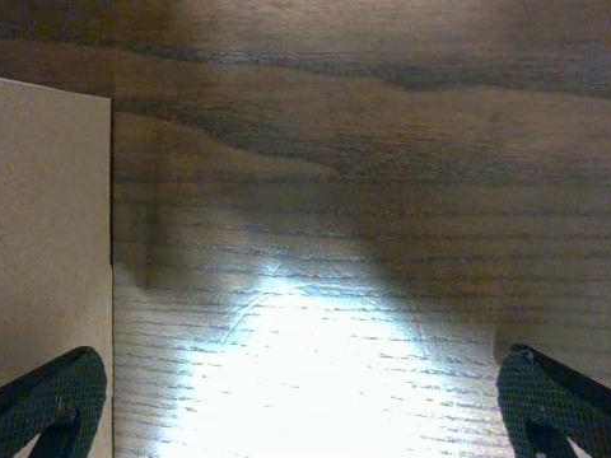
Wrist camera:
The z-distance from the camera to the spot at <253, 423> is 121 millimeters.
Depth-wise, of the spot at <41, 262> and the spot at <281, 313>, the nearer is the spot at <41, 262>.
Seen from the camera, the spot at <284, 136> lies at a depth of 104 millimeters.
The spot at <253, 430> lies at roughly 121 millimeters from the camera.
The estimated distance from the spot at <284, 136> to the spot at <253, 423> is 83 millimeters.
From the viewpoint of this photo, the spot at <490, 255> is 101 millimeters away.
